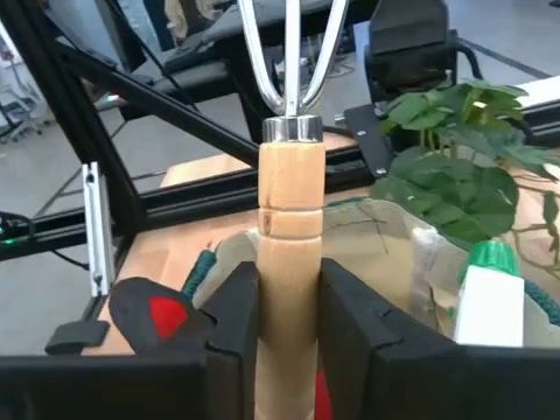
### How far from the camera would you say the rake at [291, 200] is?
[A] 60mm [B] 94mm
B

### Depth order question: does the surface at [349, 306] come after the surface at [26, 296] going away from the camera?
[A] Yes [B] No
B

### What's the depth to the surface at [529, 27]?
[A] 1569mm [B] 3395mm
B

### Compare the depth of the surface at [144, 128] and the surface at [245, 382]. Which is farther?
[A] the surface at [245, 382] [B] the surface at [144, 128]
B

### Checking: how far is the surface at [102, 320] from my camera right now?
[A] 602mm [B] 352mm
B

